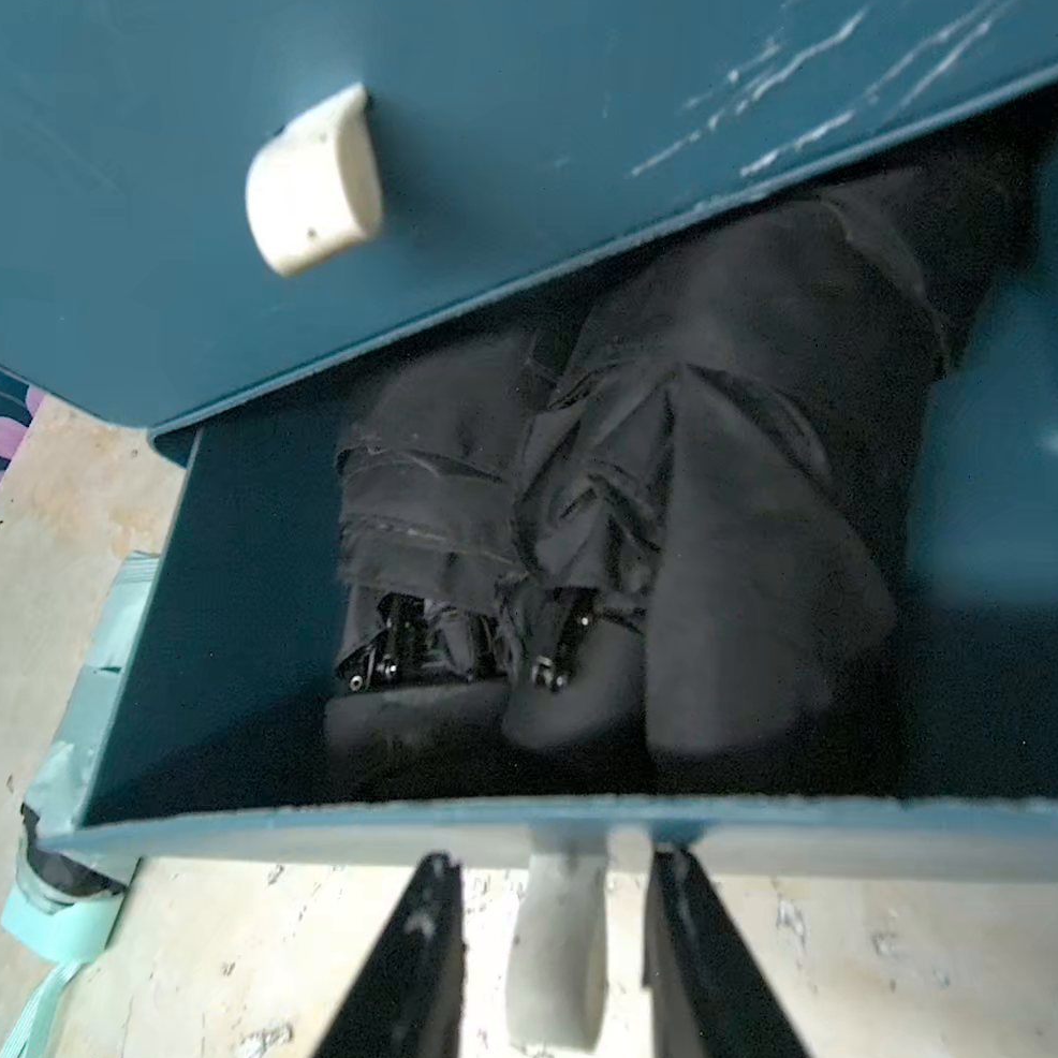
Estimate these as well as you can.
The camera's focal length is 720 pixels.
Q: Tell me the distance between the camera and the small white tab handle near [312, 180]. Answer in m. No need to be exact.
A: 0.08m
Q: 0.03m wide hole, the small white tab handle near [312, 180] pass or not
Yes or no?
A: Yes
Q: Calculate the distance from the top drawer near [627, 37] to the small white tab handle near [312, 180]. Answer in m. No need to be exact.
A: 0.04m
